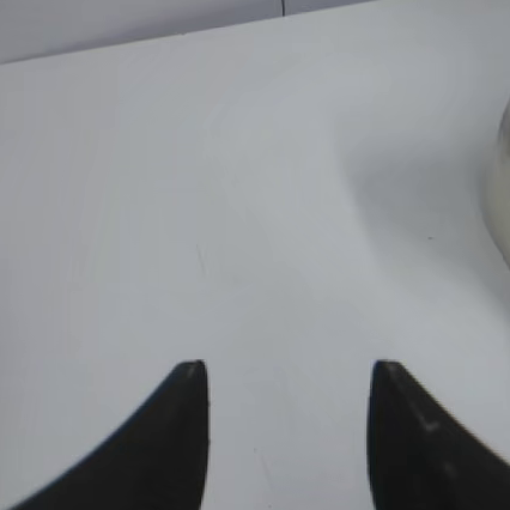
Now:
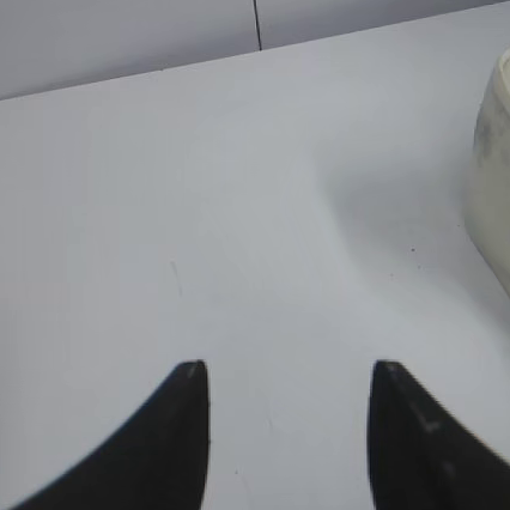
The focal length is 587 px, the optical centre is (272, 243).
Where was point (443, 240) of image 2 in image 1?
[460, 229]
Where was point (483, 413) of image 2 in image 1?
[487, 405]
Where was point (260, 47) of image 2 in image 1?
[284, 11]
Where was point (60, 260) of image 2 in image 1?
[85, 233]
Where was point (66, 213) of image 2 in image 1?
[90, 185]
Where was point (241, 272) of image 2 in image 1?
[260, 253]
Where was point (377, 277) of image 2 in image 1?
[393, 264]
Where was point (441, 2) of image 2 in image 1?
out of view
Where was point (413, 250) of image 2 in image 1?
[430, 239]
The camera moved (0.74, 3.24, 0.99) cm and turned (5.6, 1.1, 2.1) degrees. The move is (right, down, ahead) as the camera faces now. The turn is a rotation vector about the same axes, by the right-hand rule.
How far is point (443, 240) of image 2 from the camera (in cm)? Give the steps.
Match in image 1: (460, 229)
Lens distortion: small
Corrected for the turn = (460, 229) rotated by (-5.6, -1.1, -2.1) degrees = (448, 280)
Parallax in y = 280 - 240 = 40 px
Pixels from centre = 280 - 243 = 37 px
Depth = (focal length * move down - pixels from centre * move ahead) / parallax = (587 * 3.24 - 37 * 0.99) / 40 = (1901.88 - 36.63) / 40 = 1865.25 / 40 = 46.6 cm
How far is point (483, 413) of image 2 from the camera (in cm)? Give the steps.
Match in image 1: (487, 405)
Lens distortion: small
Corrected for the turn = (487, 405) rotated by (-5.6, -1.1, -2.1) degrees = (488, 459)
Parallax in y = 459 - 413 = 46 px
Pixels from centre = 459 - 243 = 216 px
Depth = (focal length * move down - pixels from centre * move ahead) / parallax = (587 * 3.24 - 216 * 0.99) / 46 = (1901.88 - 213.84) / 46 = 1688.04 / 46 = 36.7 cm
